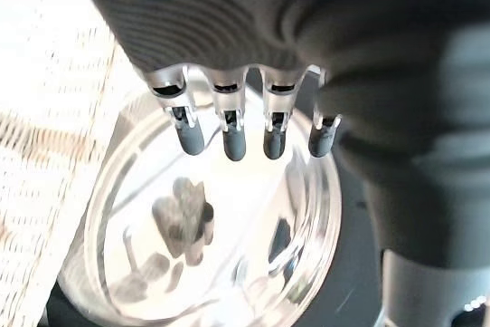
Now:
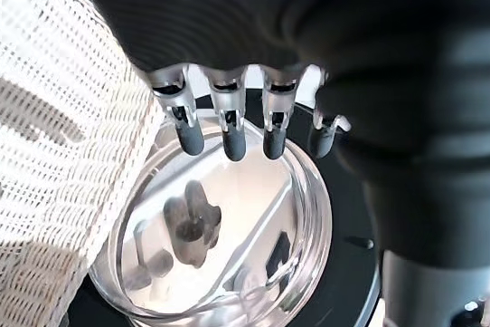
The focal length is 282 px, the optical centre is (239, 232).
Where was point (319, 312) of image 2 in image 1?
[338, 297]
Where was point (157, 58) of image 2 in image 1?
on the gripper
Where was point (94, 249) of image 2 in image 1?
[59, 253]
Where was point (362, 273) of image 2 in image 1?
hidden
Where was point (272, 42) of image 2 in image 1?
on the gripper
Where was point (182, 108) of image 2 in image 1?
on the gripper
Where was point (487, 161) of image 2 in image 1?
on the gripper
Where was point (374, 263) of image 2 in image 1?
hidden
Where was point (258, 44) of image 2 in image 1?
on the gripper
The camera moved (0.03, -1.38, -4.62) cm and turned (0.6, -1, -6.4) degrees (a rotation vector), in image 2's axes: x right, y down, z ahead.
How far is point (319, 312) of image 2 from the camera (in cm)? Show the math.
In image 1: (338, 297)
Lens distortion: small
Without the rotation = (338, 297) rotated by (-0.6, 1, 6.4) degrees = (336, 312)
Disparity in x = 336 - 319 = 17 px
Pixels from centre = 336 - 239 = 97 px
Depth = (focal length × move right - pixels from centre × move ahead) / disparity = (282 × 0.03 - 97 × (-4.62)) / 17 = (8.46 - (-448.14)) / 17 = 456.6 / 17 = 26.9 cm
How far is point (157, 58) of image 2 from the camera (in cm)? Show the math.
In image 1: it moves with the camera, so can't triangulate
Depth ≈ 8.1 cm
